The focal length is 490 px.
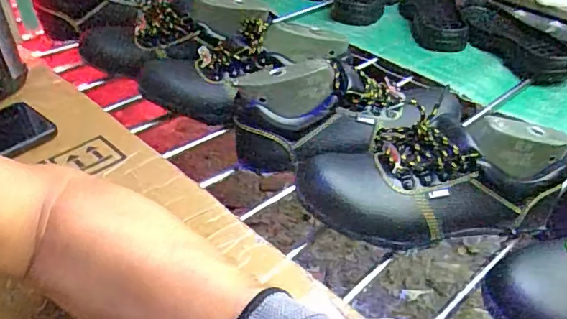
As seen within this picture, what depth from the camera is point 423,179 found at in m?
0.446

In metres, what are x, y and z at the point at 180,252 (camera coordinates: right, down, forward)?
(-0.061, 0.056, 0.296)

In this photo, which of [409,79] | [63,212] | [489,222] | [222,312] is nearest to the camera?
[222,312]

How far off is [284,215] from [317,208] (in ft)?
1.357

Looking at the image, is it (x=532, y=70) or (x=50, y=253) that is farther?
(x=532, y=70)

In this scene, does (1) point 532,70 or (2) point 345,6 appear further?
(2) point 345,6

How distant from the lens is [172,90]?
2.031 ft

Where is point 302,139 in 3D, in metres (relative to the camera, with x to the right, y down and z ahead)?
(0.022, -0.021, 0.537)

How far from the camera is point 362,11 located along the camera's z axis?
37.34 inches

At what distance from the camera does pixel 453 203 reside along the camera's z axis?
0.454 m

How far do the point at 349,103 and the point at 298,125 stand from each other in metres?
0.060

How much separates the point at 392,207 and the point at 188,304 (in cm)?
22.8

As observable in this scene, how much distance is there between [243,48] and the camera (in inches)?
23.96

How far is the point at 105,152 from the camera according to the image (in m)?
0.523

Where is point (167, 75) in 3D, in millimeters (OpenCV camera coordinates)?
(-146, -106, 636)

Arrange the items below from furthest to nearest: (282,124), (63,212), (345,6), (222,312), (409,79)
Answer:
(345,6) → (409,79) → (282,124) → (63,212) → (222,312)

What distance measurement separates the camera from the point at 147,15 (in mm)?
694

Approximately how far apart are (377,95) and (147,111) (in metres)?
0.400

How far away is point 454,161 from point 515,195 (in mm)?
79

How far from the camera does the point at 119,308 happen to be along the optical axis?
0.297m

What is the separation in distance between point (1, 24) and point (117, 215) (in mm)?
410

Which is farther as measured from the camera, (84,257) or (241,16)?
(241,16)

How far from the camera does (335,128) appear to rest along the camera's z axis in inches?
21.11
